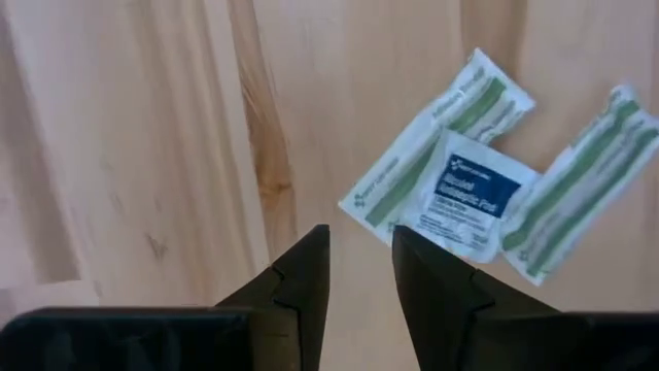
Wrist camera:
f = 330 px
To grab the green-white strip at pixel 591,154, should the gripper move toward the left or right side of the image?
(1) right
(2) left
(1)
Which side of the green-white strip, right or left in the image, would need padding to protect it from a sideways knock against the white packet at pixel 475,183?
(1) right
(2) left
(2)
If someone named the wrong side of the white packet at pixel 475,183 for the long pale green-white packet at pixel 589,174 from the camera's view, which side would the error say: right or left?
(1) right
(2) left
(2)
